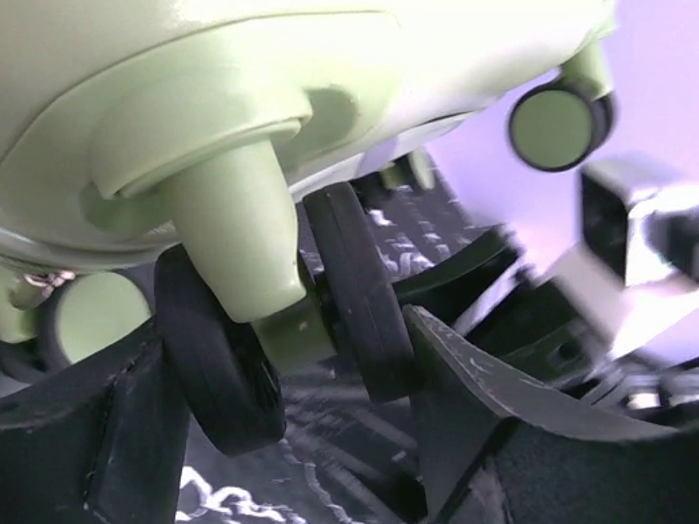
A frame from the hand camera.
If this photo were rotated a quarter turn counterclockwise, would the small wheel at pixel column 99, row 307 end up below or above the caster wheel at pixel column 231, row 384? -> below
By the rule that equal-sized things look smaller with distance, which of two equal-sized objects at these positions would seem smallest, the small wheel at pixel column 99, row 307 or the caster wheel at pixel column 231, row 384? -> the small wheel
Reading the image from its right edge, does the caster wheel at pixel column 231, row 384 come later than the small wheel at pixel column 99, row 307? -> no
